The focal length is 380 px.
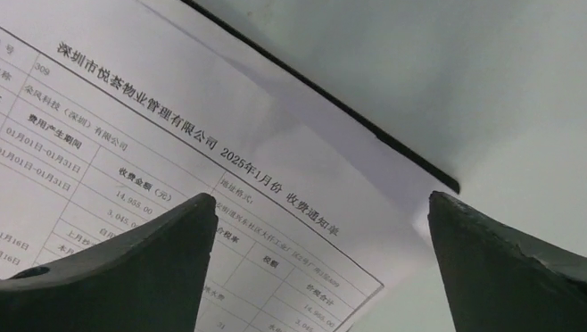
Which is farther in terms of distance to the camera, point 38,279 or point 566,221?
point 566,221

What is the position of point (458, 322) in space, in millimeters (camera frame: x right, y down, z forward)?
(51, 49, 116)

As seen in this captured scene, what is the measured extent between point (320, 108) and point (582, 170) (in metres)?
0.12

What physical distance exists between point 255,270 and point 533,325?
0.436ft

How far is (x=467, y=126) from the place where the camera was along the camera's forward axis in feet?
0.54

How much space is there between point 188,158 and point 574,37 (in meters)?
0.17

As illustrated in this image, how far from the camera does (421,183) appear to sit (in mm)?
170

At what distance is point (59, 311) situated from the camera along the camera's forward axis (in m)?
0.07

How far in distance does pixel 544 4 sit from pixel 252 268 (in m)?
0.17

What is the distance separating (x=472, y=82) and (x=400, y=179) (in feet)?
0.17

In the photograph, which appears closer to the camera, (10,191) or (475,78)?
(475,78)

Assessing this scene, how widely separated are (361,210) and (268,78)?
0.07 meters

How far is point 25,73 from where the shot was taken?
163 millimetres

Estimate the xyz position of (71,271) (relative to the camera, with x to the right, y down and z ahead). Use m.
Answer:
(-0.043, 0.021, 0.078)

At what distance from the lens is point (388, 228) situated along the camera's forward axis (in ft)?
0.58

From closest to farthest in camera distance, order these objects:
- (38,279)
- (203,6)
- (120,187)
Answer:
1. (38,279)
2. (203,6)
3. (120,187)

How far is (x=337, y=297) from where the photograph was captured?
0.625 ft

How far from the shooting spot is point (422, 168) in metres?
0.17

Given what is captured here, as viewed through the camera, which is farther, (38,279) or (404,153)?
(404,153)

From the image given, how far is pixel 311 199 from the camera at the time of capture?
0.17m

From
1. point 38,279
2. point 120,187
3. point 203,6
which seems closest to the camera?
point 38,279

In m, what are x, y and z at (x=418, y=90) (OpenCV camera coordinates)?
(0.054, -0.032, 0.160)

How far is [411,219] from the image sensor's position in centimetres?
17.6
